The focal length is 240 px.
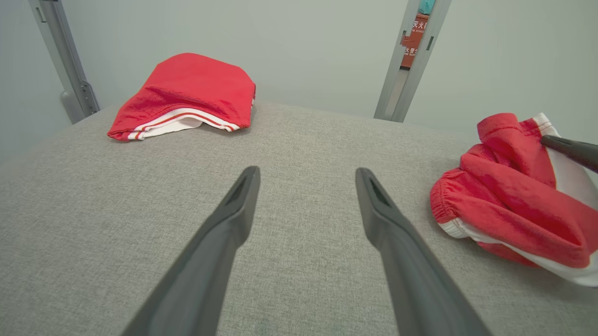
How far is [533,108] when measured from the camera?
0.687m

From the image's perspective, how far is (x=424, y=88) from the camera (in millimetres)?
684

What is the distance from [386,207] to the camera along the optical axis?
0.082 metres

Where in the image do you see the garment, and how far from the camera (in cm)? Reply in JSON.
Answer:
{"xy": [515, 209], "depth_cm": 20.0}

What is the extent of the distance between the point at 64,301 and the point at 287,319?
0.520 feet

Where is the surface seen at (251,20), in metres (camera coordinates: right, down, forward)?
(-0.127, -0.400, 0.626)

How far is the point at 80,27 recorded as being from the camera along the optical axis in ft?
2.203

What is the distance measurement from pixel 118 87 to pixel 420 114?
98.9 cm

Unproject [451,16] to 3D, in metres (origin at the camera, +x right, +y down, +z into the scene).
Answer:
(0.386, -0.383, 0.575)

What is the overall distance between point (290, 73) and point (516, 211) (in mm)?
631

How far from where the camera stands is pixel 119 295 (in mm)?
168

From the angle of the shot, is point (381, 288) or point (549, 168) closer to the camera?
point (381, 288)

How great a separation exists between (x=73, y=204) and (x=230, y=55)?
0.593m

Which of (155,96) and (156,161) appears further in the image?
(155,96)

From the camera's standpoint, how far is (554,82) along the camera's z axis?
63.6 centimetres

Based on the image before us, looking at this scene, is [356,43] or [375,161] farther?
[356,43]

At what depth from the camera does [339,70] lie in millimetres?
684

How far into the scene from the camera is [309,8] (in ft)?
1.963
